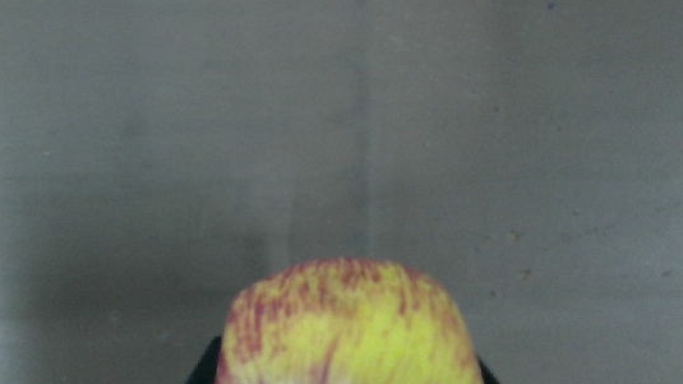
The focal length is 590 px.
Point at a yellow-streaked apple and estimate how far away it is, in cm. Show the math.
Position in the image: (349, 375)
Opposite edges: (217, 369), (479, 369)
Span in pixels = 479 − 217 = 262 px
Actual span ≈ 5.2 cm
Depth = focal length × actual span / span in pixels = 590 × 5.2 / 262 = 11.7 cm
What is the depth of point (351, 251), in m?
0.190
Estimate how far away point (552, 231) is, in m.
0.191
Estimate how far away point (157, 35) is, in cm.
18.2
